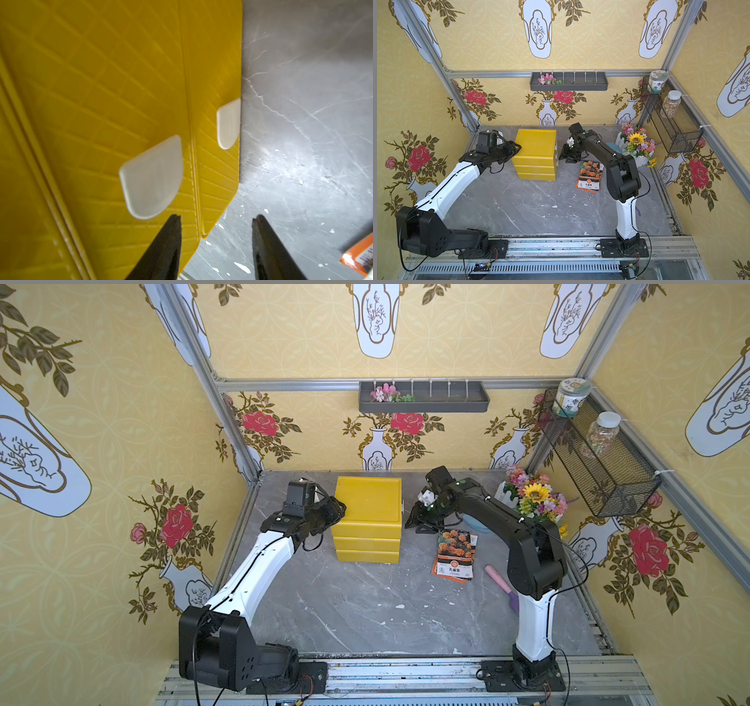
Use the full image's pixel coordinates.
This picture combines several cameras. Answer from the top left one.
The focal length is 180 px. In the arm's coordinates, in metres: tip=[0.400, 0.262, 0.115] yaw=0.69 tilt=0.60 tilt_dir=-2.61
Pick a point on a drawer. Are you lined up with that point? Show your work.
Drawer: at (0, 127)
Where the gripper would land if lowered vertically: (272, 142)
Gap right in the picture ≈ -0.038 m
Gap up in the picture ≈ 0.061 m
Picture right, in the arm's axes = (cos(yaw), sin(yaw)) = (cos(0.69), sin(0.69)) = (0.771, 0.637)
Picture up, in the arm's axes = (-sin(yaw), cos(yaw)) = (-0.637, 0.771)
Move = gap right × picture right + gap up × picture up = -0.038 × (0.771, 0.637) + 0.061 × (-0.637, 0.771) = (-0.068, 0.023) m
Target = tip + move = (0.400, 0.262) + (-0.068, 0.023) = (0.332, 0.285) m
Distance to move = √((-0.068)² + 0.023²) = 0.072 m
Lined up (within 0.02 m)? 0.072 ≥ 0.02, so no
